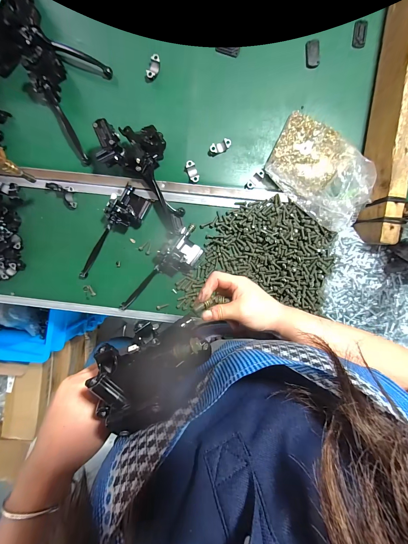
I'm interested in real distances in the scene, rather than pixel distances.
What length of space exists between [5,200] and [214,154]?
469 millimetres

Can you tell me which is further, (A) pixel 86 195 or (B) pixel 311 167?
(A) pixel 86 195

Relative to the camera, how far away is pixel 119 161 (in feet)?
1.543

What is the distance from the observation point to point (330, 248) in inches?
18.53

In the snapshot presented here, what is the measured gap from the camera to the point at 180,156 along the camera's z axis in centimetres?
49.4

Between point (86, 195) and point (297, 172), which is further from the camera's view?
point (86, 195)

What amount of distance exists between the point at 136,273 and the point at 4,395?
796mm

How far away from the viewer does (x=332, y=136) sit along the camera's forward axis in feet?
1.497

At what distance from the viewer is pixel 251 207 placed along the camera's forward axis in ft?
1.610

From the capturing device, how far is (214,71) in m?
0.475

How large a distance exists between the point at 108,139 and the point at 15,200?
279mm

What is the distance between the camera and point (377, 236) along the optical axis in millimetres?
411

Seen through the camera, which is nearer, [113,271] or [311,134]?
[311,134]

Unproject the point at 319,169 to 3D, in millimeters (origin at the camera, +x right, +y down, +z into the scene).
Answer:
(224, -199, 455)

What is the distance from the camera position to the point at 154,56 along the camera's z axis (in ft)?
1.521

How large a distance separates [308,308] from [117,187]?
0.484 metres

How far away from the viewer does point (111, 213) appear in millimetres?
476

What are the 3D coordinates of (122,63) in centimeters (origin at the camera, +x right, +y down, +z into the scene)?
(-16.9, -43.0, 48.1)

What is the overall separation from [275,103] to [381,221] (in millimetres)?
319

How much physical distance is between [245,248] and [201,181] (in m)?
0.171

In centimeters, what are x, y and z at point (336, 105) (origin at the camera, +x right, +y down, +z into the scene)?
(27.7, -34.6, 48.7)
